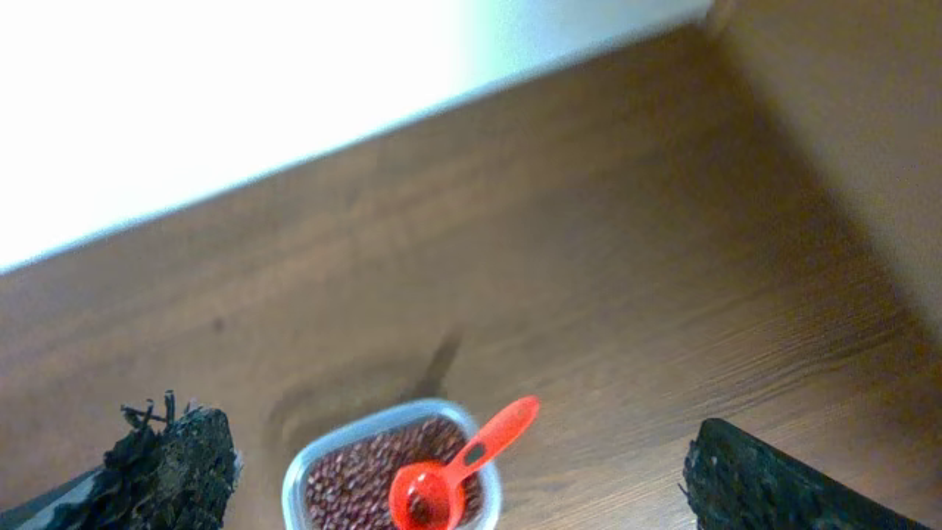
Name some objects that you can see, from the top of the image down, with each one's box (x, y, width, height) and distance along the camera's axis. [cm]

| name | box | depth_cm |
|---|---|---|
| red measuring spoon | [389, 396, 151, 134] | 38.0 |
| clear plastic container | [283, 399, 219, 131] | 37.4 |

